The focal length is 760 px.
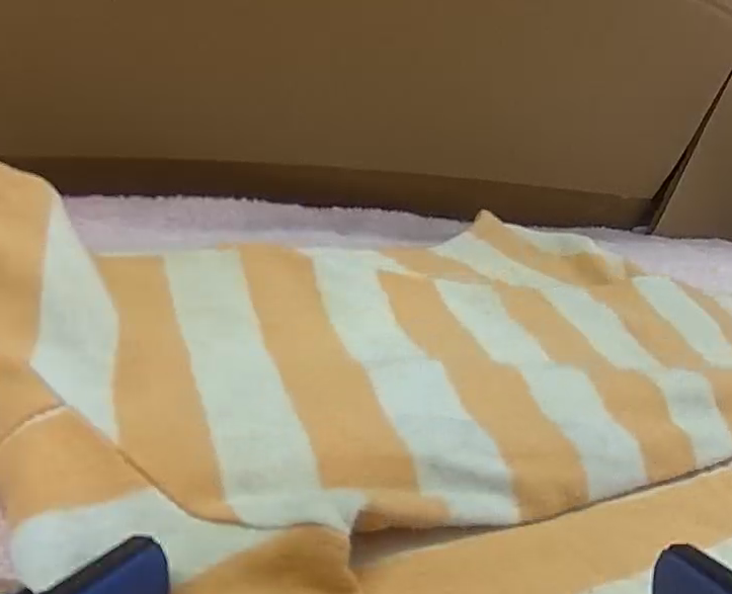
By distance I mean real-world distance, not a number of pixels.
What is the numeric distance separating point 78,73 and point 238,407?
158 millimetres

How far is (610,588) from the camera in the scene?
0.567 ft

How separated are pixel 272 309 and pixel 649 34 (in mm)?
272

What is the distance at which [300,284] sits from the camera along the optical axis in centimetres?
26.0

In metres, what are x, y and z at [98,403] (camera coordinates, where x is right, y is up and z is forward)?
(-0.066, -0.025, 0.177)

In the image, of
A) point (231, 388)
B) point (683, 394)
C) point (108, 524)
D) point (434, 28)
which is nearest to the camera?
point (108, 524)

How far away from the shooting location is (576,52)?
1.200 ft

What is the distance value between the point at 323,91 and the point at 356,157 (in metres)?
0.042

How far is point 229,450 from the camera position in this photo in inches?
6.77

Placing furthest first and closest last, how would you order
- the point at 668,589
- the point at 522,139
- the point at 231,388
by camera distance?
the point at 522,139 > the point at 231,388 > the point at 668,589

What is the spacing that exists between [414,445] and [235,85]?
0.179 meters

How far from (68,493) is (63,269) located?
0.252 feet

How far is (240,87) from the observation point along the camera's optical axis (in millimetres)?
303

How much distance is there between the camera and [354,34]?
12.17 inches

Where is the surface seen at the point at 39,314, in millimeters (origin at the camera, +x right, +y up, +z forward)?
(-88, -3, 191)

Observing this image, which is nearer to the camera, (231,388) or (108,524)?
(108,524)

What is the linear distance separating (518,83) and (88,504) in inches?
11.66

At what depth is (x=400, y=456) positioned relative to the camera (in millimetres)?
187

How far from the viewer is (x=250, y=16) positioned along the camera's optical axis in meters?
0.284

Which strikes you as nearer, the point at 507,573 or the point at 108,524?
the point at 108,524

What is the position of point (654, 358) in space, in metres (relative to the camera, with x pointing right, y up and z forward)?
(0.115, -0.023, 0.284)

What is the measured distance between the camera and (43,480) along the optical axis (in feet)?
0.491

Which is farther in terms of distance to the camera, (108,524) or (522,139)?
(522,139)
